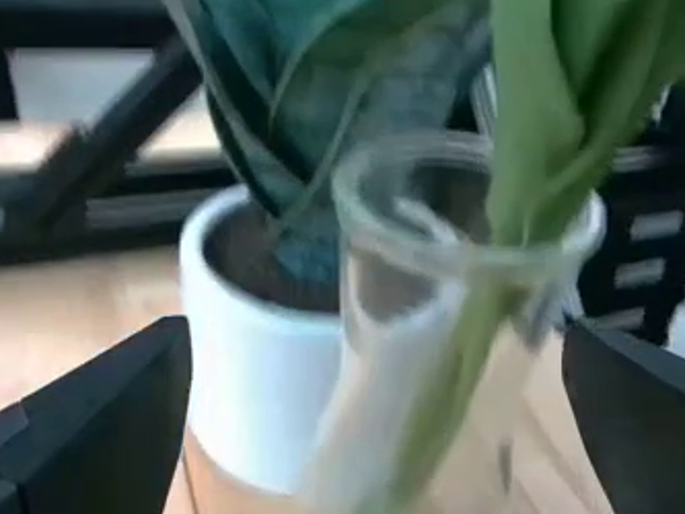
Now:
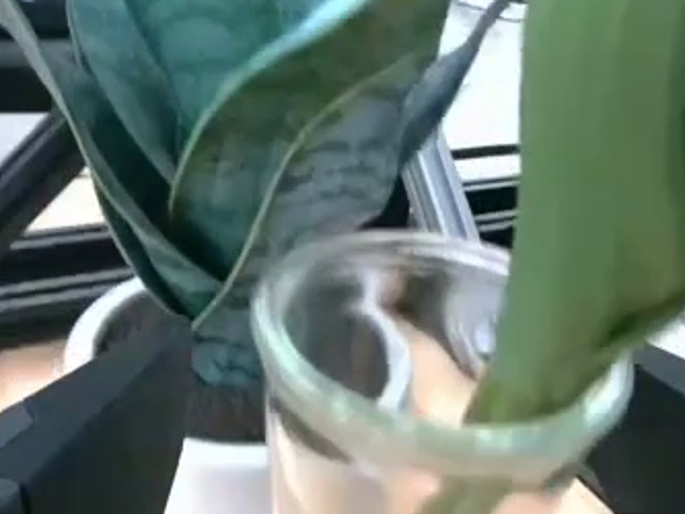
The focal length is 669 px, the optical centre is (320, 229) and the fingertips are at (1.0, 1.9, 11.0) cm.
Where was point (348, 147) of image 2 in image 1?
[414, 74]
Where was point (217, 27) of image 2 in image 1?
out of view
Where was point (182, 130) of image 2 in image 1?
[280, 60]
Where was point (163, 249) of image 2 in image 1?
[263, 157]
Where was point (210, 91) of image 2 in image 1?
[304, 27]
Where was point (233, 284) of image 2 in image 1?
[318, 188]
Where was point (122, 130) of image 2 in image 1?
[232, 60]
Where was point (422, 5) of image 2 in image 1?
out of view
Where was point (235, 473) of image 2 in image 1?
[311, 338]
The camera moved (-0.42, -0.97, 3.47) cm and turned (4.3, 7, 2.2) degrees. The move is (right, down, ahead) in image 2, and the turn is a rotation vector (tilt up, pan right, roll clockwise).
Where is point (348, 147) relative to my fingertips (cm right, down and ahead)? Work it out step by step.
Match in image 1: (414, 74)
Lens distortion: small
Without the rotation = (414, 74) rotated by (-4.3, -7, -2.2) degrees = (326, 125)
Parallax in x = 326 - 348 = -22 px
Pixels from centre = 326 - 320 = 6 px
Depth = (focal length * move right - pixels from centre * move ahead) / parallax = (669 * (-0.42) - 6 * 3.47) / (-22) = (-280.98 - 20.82) / (-22) = -301.8 / (-22) = 13.7 cm
Right of the camera = (x - centre x) * depth / focal length = (348 - 320) * 13.7 / 669 = 0.6 cm
Down from the camera = (y - centre y) * depth / focal length = (147 - 229) * 13.7 / 669 = -1.7 cm
From the fingertips = (right, down, depth) - fingertips = (0.6, -1.7, 13.7) - (1.0, 1.9, 11.0) = (-0.4, -3.6, 2.7) cm
Between the fingers? no
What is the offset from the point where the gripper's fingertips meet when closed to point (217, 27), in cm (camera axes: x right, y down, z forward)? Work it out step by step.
Match in image 1: out of view, so can't triangulate
Depth ~ 14.0 cm
Right of the camera = (x - centre x) * depth / focal length = (217 - 320) * 14.0 / 669 = -2.2 cm
Down from the camera = (y - centre y) * depth / focal length = (27 - 229) * 14.0 / 669 = -4.2 cm
From the fingertips = (right, down, depth) - fingertips = (-2.2, -4.2, 14.0) - (1.0, 1.9, 11.0) = (-3.2, -6.1, 3.0) cm
Between the fingers? no
